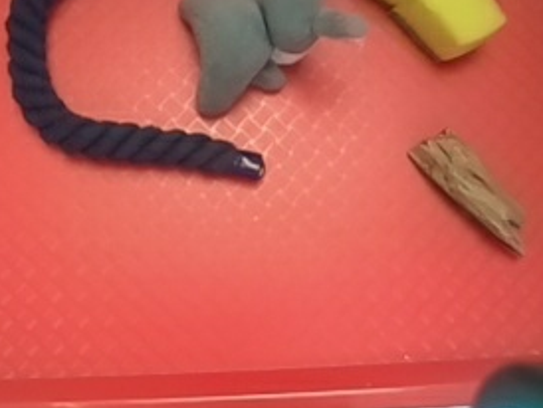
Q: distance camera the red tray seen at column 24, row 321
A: The red tray seen at column 24, row 321 sits about 27.8 cm away.
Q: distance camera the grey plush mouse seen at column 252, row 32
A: The grey plush mouse seen at column 252, row 32 sits about 26.7 cm away.
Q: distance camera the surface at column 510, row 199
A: The surface at column 510, row 199 sits about 28.8 cm away.
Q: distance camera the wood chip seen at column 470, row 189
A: The wood chip seen at column 470, row 189 sits about 28.1 cm away.
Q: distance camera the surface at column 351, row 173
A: The surface at column 351, row 173 sits about 29.7 cm away.
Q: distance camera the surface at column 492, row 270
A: The surface at column 492, row 270 sits about 29.7 cm away.
